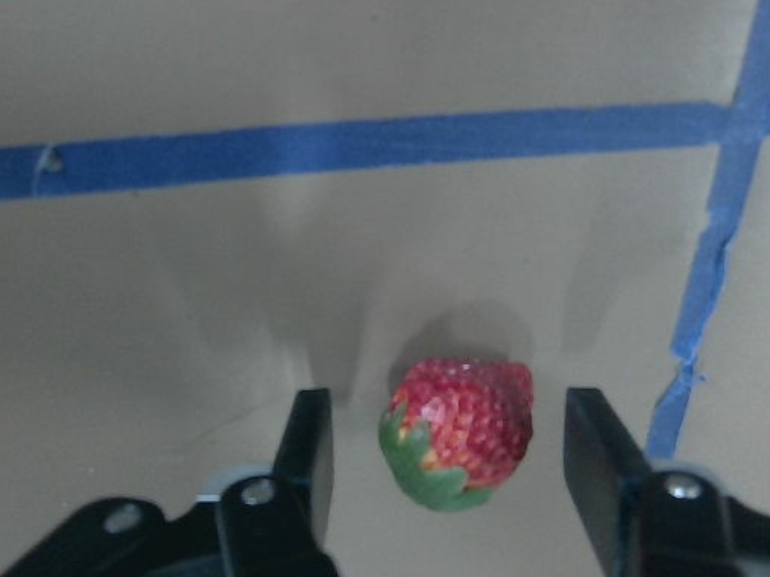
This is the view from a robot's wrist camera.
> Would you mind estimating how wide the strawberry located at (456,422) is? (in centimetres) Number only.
3.2
